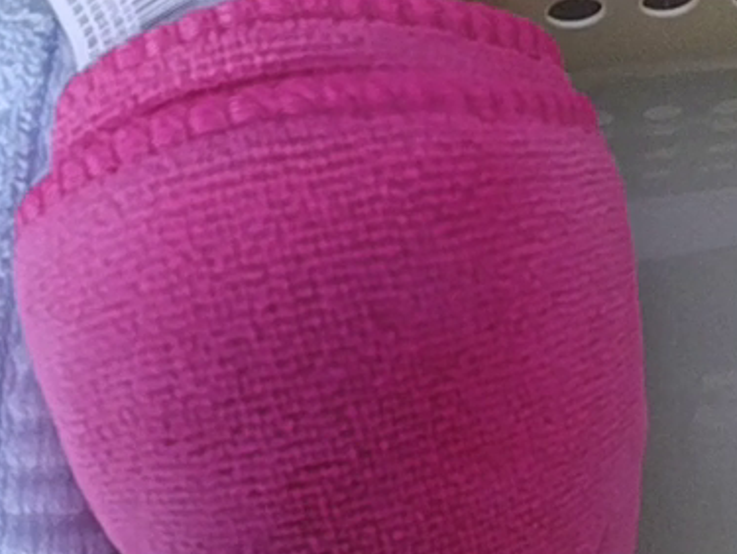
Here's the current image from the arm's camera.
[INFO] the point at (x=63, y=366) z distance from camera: 0.07 metres.
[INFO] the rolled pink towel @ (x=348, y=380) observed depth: 0.06 metres.
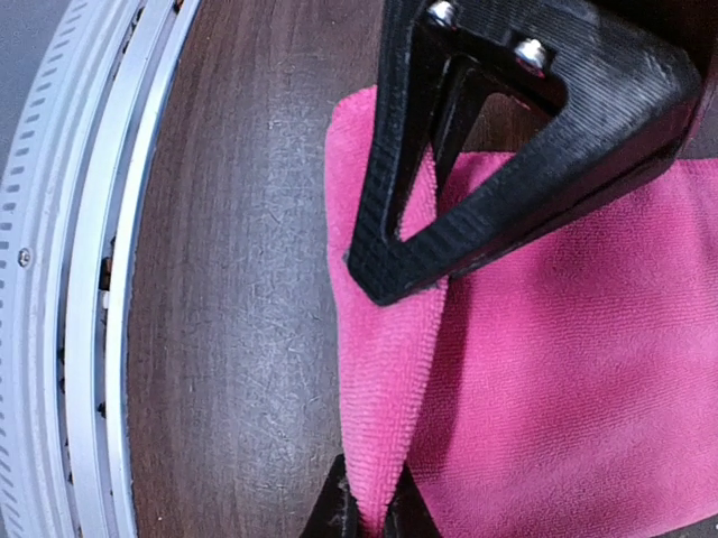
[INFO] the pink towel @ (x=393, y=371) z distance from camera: 0.08 metres.
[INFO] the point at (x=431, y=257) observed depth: 0.08 metres.
